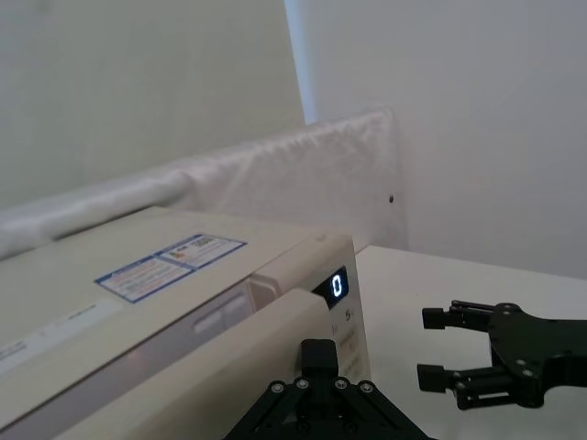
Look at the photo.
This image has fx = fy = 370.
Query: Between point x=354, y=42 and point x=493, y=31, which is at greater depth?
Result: Point x=354, y=42
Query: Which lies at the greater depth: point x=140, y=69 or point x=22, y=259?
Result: Point x=140, y=69
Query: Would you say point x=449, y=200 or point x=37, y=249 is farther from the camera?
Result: Point x=449, y=200
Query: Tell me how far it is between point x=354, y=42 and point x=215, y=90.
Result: ~0.353 m
